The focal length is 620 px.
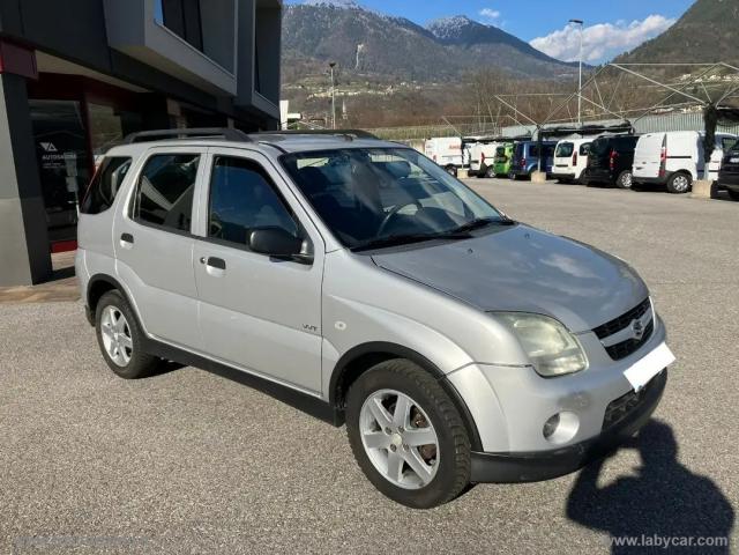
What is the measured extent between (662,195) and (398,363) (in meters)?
18.9

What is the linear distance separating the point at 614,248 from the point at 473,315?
796 centimetres

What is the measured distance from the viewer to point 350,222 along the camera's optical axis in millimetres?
3312

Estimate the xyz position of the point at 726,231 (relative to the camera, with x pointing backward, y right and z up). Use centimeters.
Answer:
(-1116, 640, 82)

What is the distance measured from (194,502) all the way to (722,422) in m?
2.99

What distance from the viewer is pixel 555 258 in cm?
329

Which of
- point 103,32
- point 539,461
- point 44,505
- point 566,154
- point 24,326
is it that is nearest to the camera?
point 539,461

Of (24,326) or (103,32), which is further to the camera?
(103,32)

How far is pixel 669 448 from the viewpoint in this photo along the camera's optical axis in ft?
11.0

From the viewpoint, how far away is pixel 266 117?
29.1m

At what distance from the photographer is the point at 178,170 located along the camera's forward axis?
4.08 metres

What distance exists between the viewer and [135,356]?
14.6 ft

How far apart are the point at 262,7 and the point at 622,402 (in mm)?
29642

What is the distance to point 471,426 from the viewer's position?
2.60 m

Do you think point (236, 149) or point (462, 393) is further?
point (236, 149)

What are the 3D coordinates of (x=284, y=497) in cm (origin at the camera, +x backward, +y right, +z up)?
(-305, -42, -108)

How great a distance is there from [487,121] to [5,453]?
264 feet

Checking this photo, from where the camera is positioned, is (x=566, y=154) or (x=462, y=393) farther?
(x=566, y=154)

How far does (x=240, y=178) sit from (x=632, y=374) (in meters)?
2.36

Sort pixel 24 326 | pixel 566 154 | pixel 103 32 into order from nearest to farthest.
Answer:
pixel 24 326 → pixel 103 32 → pixel 566 154

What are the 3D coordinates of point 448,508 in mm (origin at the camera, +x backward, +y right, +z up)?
(-2895, 368, -1071)

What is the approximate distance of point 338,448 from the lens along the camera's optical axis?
3.49 m

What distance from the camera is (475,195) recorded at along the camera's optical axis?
14.1ft
